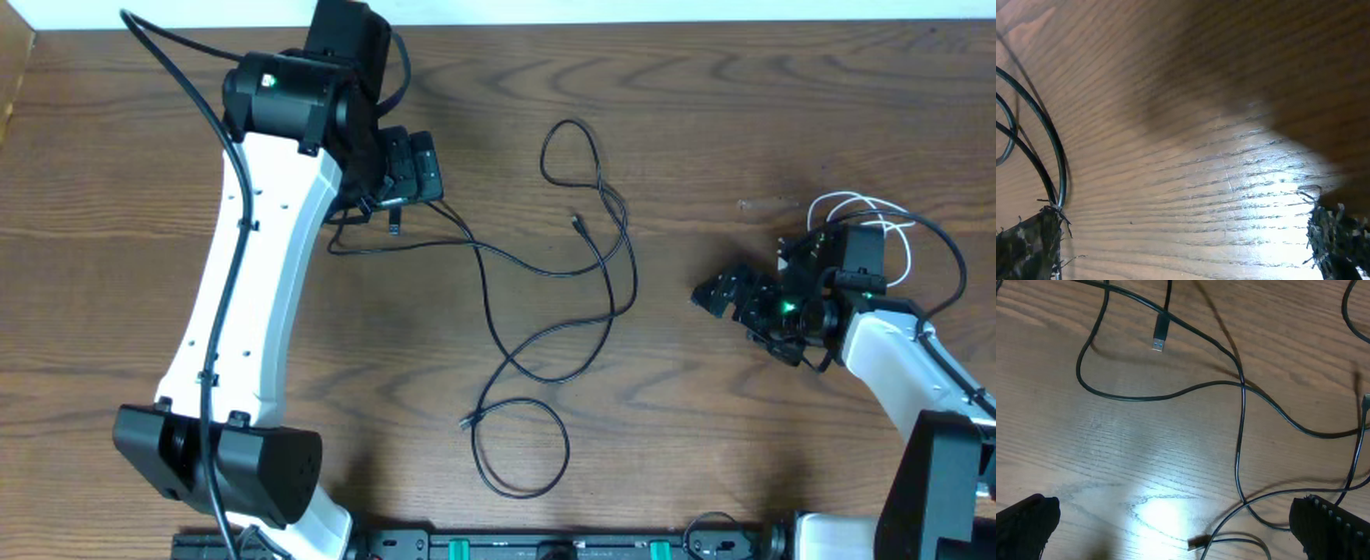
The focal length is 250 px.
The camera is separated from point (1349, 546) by 7 centimetres.
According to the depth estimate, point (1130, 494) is 35 centimetres from the camera.
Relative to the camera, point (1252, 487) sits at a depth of 36 centimetres.
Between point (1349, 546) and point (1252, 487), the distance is 29 centimetres.
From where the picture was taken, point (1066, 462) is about 33 centimetres away.
